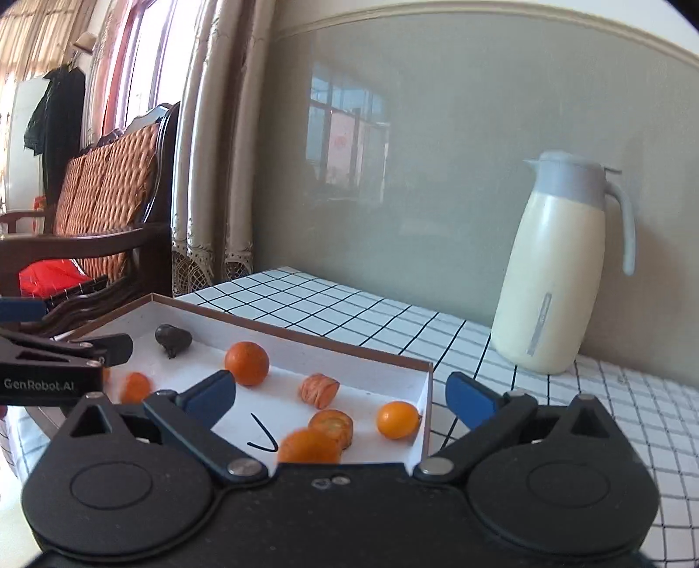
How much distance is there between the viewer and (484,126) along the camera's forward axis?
431mm

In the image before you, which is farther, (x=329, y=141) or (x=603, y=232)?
(x=329, y=141)

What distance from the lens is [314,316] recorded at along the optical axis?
0.47 m

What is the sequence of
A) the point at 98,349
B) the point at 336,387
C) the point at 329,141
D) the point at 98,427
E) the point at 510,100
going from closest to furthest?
the point at 98,427 → the point at 98,349 → the point at 336,387 → the point at 510,100 → the point at 329,141

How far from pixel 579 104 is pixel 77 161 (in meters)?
2.13

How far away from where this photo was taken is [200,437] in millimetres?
65

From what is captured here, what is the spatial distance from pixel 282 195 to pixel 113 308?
50.4 cm

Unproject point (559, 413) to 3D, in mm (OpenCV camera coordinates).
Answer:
(64, 34, 76)

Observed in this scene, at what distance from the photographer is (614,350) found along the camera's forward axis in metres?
0.39

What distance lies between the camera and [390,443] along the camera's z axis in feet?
0.80

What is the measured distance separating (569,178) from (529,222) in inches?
3.11

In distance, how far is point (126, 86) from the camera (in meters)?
1.31

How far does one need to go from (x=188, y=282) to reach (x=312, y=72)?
0.53 metres

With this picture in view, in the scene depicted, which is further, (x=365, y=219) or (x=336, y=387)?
(x=365, y=219)

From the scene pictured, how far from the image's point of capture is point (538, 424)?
0.08 m

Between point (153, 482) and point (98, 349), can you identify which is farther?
point (98, 349)

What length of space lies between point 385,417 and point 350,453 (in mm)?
40

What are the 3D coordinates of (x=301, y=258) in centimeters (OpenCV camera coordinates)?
(-8.6, -8.2, 68.3)

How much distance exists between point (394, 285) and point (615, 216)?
41.0 cm

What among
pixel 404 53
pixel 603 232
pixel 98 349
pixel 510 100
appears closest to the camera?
pixel 98 349

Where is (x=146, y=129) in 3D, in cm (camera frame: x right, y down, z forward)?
(-56.5, -48.5, 72.3)

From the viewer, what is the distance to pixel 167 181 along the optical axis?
27.31 inches

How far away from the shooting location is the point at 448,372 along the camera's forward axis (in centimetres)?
35.7
